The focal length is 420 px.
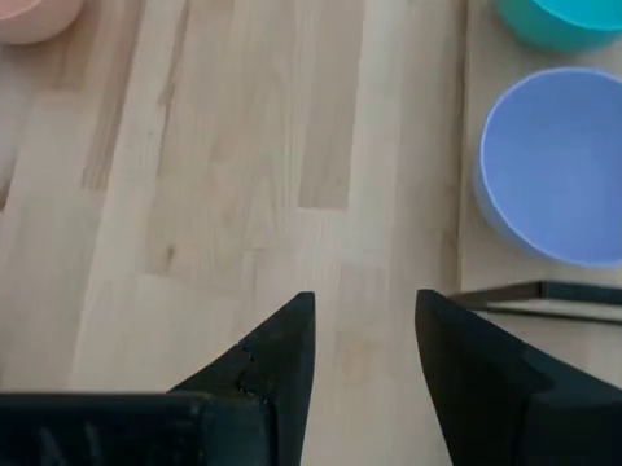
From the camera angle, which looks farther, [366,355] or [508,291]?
[366,355]

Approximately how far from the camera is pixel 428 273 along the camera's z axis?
39.0 cm

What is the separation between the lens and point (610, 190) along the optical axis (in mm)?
324

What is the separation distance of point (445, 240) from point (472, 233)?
1.39 inches

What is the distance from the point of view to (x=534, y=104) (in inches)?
12.62

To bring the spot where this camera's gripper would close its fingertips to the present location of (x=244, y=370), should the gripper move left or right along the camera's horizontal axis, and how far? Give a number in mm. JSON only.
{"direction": "left", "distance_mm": 24}

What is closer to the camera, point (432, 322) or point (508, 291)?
point (432, 322)

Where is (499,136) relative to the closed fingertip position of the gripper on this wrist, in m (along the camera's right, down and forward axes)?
(0.135, -0.096, 0.217)

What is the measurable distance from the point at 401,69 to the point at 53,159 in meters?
0.361

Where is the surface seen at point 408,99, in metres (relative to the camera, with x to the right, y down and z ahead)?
(0.100, -0.137, 0.428)

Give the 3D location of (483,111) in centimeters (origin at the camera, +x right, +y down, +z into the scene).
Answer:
(16.0, -11.2, 38.2)

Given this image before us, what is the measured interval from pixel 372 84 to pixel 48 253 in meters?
0.356

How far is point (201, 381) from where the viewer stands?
0.203 feet

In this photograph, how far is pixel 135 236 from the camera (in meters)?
0.400

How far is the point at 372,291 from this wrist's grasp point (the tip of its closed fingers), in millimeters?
284

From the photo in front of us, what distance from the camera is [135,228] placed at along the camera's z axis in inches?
15.81

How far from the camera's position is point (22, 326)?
38.3cm

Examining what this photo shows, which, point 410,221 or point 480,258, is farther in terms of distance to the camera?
point 410,221

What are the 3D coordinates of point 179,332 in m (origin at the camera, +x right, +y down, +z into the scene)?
(-0.119, 0.090, 0.381)

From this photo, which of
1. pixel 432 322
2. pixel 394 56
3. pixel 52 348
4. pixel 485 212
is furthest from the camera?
pixel 394 56

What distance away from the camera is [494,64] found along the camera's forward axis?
0.390 meters

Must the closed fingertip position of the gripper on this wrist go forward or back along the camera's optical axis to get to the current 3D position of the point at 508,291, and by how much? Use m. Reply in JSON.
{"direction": "forward", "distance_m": 0.139}

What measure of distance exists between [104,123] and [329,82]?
0.231 metres

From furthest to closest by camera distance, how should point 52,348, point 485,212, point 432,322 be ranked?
point 52,348, point 485,212, point 432,322

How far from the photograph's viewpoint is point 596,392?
0.055 metres

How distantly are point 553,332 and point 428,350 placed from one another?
35.1 centimetres

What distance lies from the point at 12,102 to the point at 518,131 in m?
0.483
